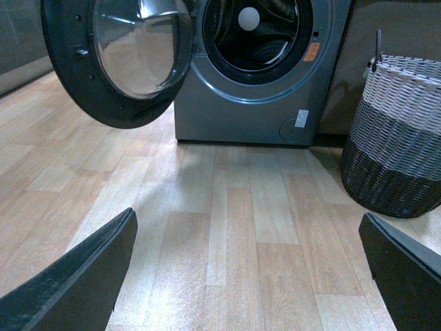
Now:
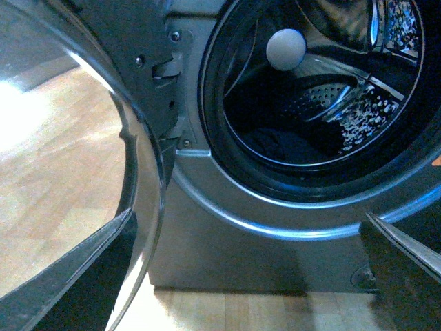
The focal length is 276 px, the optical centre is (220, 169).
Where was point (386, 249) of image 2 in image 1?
on the gripper
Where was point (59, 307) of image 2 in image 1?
on the gripper
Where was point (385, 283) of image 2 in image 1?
on the gripper
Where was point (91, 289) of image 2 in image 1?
on the gripper
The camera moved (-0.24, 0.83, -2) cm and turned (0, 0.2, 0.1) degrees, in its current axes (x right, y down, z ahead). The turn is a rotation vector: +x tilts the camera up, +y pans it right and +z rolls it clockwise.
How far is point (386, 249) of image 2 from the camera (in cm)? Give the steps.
Same point in image 1: it moves with the camera, so can't triangulate
Depth by eye ≈ 8.4 cm
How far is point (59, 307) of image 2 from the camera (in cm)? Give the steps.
Same point in image 1: it moves with the camera, so can't triangulate
Depth by eye ≈ 6.0 cm
